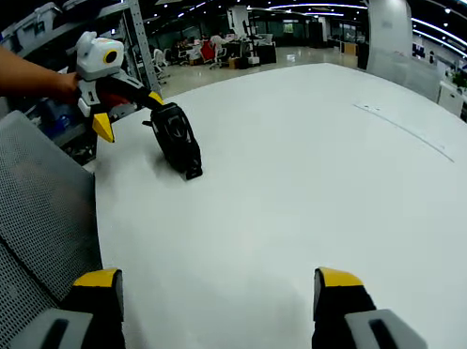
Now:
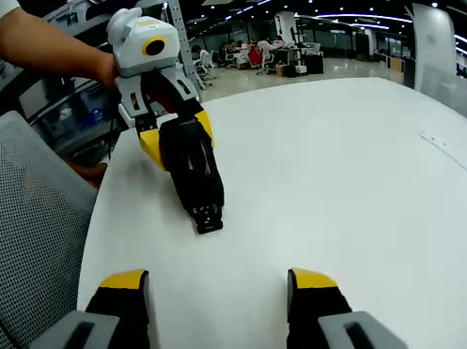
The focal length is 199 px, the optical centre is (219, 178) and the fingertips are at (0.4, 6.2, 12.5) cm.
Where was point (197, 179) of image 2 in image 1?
[183, 145]
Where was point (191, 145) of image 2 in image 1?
[177, 123]
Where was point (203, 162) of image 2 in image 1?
[185, 131]
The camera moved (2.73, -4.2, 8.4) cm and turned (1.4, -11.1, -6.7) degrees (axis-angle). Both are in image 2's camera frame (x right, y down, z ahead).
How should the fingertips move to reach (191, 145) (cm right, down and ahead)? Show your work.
In image 1: (177, 123)
Lens distortion: small
Without the rotation = (177, 123) rotated by (-1.4, 11.1, 6.7) degrees = (222, 127)
Parallax in x = 222 - 191 = 31 px
Pixels from centre = 222 - 219 = 3 px
Depth = (focal length · move right - pixels from centre · move ahead) / parallax = (199 · 2.73 - 3 · 8.4) / 31 = (543.27 - 25.2) / 31 = 518.07 / 31 = 16.7 cm
Right of the camera = (x - centre x) · depth / focal length = (191 - 219) · 16.7 / 199 = -2.3 cm
Down from the camera = (y - centre y) · depth / focal length = (145 - 178) · 16.7 / 199 = -2.8 cm
Offset = (right, down, depth) - fingertips = (-2.3, -2.8, 16.7) - (0.4, 6.2, 12.5) = (-2.7, -9.0, 4.2) cm
Between the fingers? no
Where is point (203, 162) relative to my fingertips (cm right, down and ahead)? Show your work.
In image 1: (185, 131)
Lens distortion: small
Without the rotation = (185, 131) rotated by (-1.4, 11.1, 6.7) degrees = (229, 135)
Parallax in y = 135 - 162 = -27 px
Pixels from centre = 135 - 178 = -43 px
Depth = (focal length · move down - pixels from centre · move ahead) / parallax = (199 · (-4.2) - (-43) · 8.4) / (-27) = (-835.8 - (-361.2)) / (-27) = -474.6 / (-27) = 17.6 cm
Right of the camera = (x - centre x) · depth / focal length = (203 - 219) · 17.6 / 199 = -1.4 cm
Down from the camera = (y - centre y) · depth / focal length = (162 - 178) · 17.6 / 199 = -1.4 cm
Offset = (right, down, depth) - fingertips = (-1.4, -1.4, 17.6) - (0.4, 6.2, 12.5) = (-1.8, -7.6, 5.1) cm
Between the fingers? no
